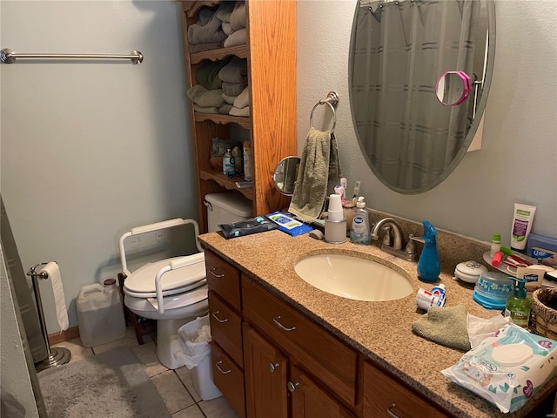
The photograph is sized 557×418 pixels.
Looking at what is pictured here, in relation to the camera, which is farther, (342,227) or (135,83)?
(135,83)

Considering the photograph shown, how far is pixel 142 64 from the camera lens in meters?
2.25

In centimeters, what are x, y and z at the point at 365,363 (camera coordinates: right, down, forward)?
(20, 35, 98)

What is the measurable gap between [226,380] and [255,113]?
109 cm

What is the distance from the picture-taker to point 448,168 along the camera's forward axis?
1287 mm

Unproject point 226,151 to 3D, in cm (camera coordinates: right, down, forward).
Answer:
(-26, -29, 219)

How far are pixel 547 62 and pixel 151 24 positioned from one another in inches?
74.0

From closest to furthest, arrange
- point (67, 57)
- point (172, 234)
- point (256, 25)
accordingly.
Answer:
point (256, 25)
point (67, 57)
point (172, 234)

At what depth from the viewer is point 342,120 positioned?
164cm

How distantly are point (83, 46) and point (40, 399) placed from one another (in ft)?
5.23

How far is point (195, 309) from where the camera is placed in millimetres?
2047

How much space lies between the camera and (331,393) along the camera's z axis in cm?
112

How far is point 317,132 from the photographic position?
166cm

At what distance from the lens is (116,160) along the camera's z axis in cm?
229

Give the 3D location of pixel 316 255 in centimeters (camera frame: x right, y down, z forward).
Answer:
(13, 16, 148)

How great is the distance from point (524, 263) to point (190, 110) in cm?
181

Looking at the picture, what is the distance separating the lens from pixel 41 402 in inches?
53.4

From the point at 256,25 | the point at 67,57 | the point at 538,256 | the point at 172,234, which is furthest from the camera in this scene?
the point at 172,234

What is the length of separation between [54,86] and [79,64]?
0.16 m

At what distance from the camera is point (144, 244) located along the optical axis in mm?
2500

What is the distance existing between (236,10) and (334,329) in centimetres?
133

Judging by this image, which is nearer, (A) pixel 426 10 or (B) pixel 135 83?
(A) pixel 426 10

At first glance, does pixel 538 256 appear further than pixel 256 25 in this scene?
No
